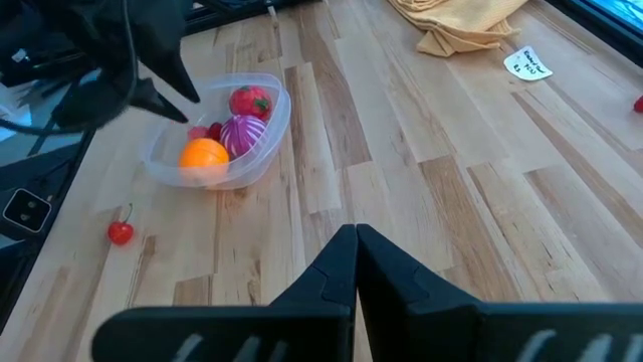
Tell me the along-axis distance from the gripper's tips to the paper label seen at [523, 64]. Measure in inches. Approximately 13.1 in.
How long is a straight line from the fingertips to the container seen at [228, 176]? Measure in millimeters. Approximately 257 mm.
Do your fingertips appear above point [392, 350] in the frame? Yes.
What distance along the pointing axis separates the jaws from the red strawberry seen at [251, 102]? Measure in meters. Approximately 0.305 m.
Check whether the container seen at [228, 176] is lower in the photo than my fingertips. No.
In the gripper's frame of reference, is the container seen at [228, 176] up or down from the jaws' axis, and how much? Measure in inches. Down: 2.3 in.
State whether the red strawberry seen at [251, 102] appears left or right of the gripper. Left.
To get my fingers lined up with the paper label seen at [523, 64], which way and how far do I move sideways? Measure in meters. Right: 0.232 m.
